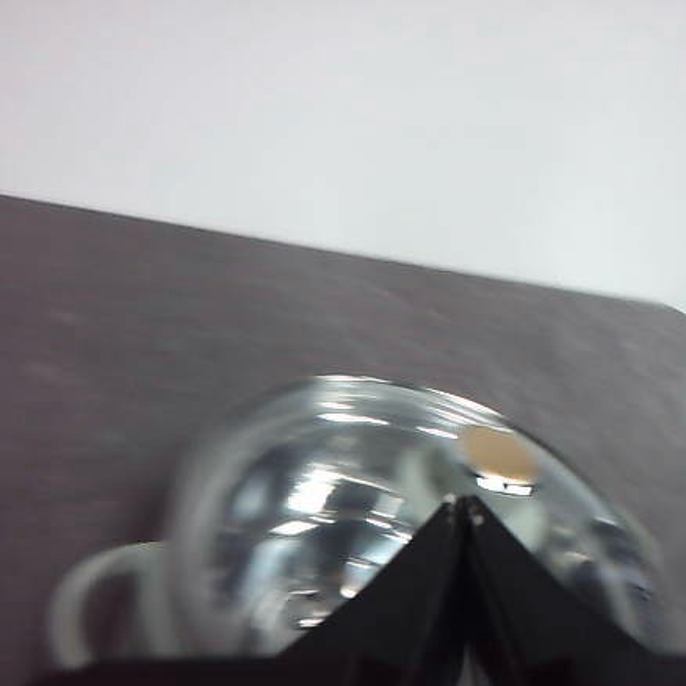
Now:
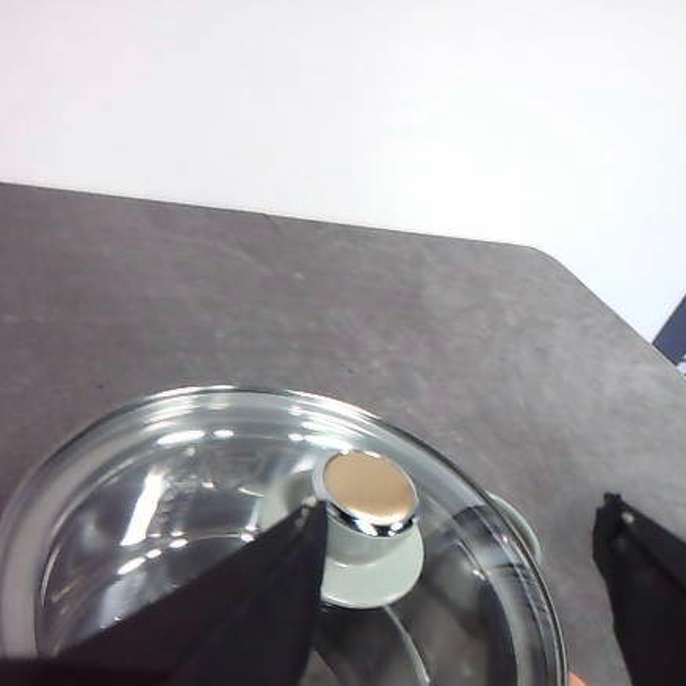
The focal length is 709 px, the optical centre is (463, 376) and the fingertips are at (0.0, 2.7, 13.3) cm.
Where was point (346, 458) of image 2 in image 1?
[478, 431]
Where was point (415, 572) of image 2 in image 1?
[540, 539]
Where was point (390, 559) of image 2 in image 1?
[514, 524]
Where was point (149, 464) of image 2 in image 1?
[307, 438]
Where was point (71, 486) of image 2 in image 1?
[246, 445]
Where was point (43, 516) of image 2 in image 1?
[224, 466]
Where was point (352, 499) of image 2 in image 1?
[482, 462]
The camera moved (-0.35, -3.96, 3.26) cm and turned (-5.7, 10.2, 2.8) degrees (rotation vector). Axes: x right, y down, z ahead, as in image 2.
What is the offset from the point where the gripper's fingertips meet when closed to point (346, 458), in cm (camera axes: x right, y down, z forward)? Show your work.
Same point in image 1: (478, 431)
Lens distortion: small
Corrected for the turn = (478, 431) rotated by (5.7, -10.2, -2.8) degrees = (352, 363)
Parallax in y = 363 - 458 = -95 px
Pixels from centre = 363 - 376 = -13 px
Depth = (focal length * move down - pixels from centre * move ahead) / parallax = (709 * (-3.96) - (-13) * 3.26) / (-95) = (-2807.64 - (-42.38)) / (-95) = -2765.26 / (-95) = 29.1 cm
Right of the camera = (x - centre x) * depth / focal length = (346 - 463) * 29.1 / 709 = -4.8 cm
Down from the camera = (y - centre y) * depth / focal length = (458 - 376) * 29.1 / 709 = 3.4 cm
Offset = (right, down, depth) - fingertips = (-4.8, 3.4, 29.1) - (0.0, 2.7, 13.3) = (-4.8, 0.7, 15.8) cm
Is that point where the fingertips would close? no
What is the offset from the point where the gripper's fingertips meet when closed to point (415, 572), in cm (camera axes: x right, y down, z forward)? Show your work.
Same point in image 1: (540, 539)
Lens distortion: small
Corrected for the turn = (540, 539) rotated by (5.7, -10.2, -2.8) degrees = (419, 465)
Parallax in y = 465 - 572 = -107 px
Pixels from centre = 465 - 376 = 89 px
Depth = (focal length * move down - pixels from centre * move ahead) / parallax = (709 * (-3.96) - 89 * 3.26) / (-107) = (-2807.64 - 290.14) / (-107) = -3097.78 / (-107) = 29.0 cm
Right of the camera = (x - centre x) * depth / focal length = (415 - 463) * 29.0 / 709 = -2.0 cm
Down from the camera = (y - centre y) * depth / focal length = (572 - 376) * 29.0 / 709 = 8.0 cm
Offset = (right, down, depth) - fingertips = (-2.0, 8.0, 29.0) - (0.0, 2.7, 13.3) = (-2.0, 5.3, 15.7) cm
Is that point where the fingertips would close? no
